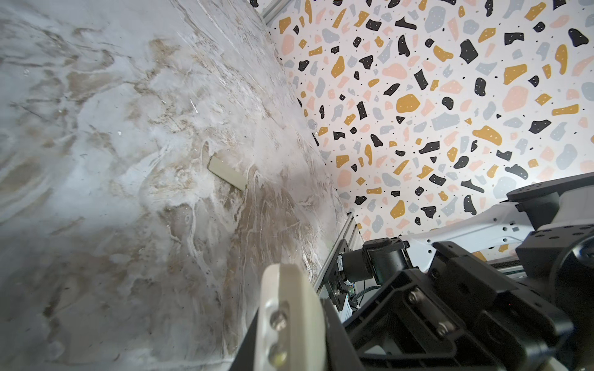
Operator: Tell me how far into the scene the spot at pixel (454, 90) sits, measured from the camera. (Unit: cm)
Robot: 61.4
Operator: How far from the camera would you say the spot at pixel (443, 203) is (cm)?
Robot: 67.5
Operator: What distance separates the spot at pixel (157, 195) from the spot at pixel (73, 43) (cm)?
Robot: 13.9
Operator: Range to the spot at pixel (511, 12) (cm)?
Robot: 54.6
